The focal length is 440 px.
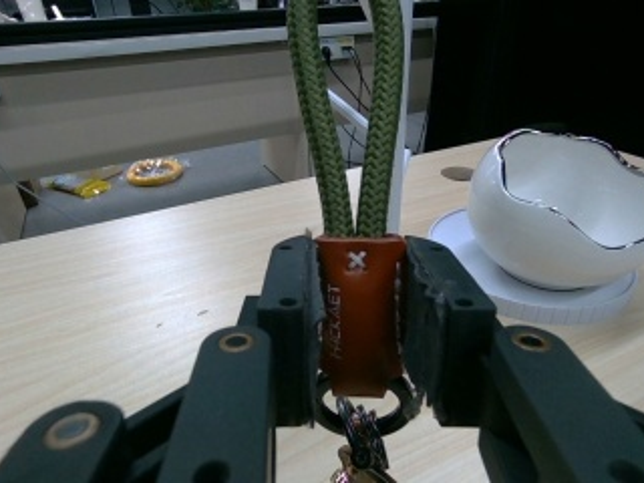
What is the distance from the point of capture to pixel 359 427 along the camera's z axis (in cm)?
9.0

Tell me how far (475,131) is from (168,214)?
1.394 metres

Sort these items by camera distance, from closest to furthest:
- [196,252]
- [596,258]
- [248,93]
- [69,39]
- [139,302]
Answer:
[596,258]
[139,302]
[196,252]
[69,39]
[248,93]

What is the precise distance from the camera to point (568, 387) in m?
0.059

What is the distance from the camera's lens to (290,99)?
166.1 centimetres

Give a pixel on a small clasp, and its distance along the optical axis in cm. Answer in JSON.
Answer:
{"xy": [361, 443], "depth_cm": 8.9}

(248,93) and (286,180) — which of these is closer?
(248,93)

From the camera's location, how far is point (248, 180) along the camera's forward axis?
7.030 ft

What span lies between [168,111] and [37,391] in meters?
1.356

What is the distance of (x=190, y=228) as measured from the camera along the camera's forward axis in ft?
1.489

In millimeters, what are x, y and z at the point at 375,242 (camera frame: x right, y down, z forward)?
(11, 0, 93)

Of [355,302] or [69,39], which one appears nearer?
[355,302]

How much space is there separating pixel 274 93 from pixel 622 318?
148.1 cm

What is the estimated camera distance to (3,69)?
1.207 meters

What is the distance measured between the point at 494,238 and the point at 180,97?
1.380 meters

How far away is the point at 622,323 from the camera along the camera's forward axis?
324mm

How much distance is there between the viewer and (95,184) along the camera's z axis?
6.705ft

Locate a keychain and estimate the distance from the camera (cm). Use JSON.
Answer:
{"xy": [359, 302], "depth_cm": 9.3}

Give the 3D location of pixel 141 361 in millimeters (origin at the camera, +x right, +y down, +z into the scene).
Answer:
(-122, 81, 294)
